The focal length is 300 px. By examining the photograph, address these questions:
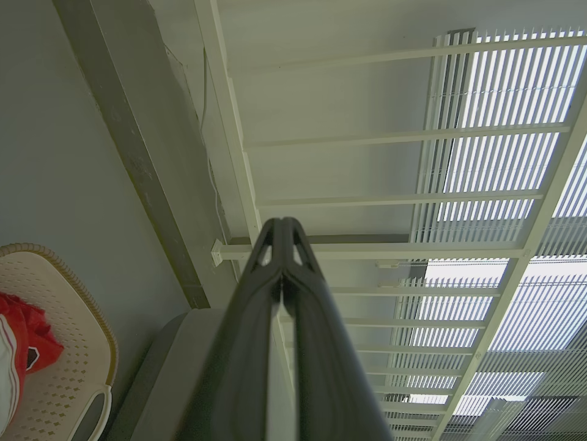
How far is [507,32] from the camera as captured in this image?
0.76 m

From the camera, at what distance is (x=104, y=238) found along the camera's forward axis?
61.0cm

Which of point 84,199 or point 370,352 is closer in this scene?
point 84,199

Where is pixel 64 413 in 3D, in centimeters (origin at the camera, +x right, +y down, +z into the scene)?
(-32.0, 27.1, 39.0)

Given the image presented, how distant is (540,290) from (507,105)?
81.3cm

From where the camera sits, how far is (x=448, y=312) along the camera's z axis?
47.21 inches

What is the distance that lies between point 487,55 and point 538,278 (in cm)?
88.2

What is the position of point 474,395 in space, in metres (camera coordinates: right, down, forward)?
(0.957, 0.926, 1.654)

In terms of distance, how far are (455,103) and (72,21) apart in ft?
2.89

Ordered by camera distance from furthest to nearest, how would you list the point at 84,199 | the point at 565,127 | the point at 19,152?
the point at 565,127 → the point at 84,199 → the point at 19,152

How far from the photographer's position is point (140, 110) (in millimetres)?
627

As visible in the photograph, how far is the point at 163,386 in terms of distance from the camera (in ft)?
1.97

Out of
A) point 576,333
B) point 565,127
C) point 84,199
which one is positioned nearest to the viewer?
point 84,199

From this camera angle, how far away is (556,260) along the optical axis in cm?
113.0

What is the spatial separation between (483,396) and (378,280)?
1122 mm

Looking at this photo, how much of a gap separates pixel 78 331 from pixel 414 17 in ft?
3.28

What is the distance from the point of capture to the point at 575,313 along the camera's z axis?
4.174 feet

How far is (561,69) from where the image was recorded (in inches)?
29.18

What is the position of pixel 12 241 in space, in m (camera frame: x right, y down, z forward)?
(-0.428, 0.033, 0.415)

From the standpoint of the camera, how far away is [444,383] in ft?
4.71

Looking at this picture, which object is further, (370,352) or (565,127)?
(370,352)

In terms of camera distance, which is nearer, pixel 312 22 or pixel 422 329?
pixel 312 22

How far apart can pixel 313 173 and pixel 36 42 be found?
812mm
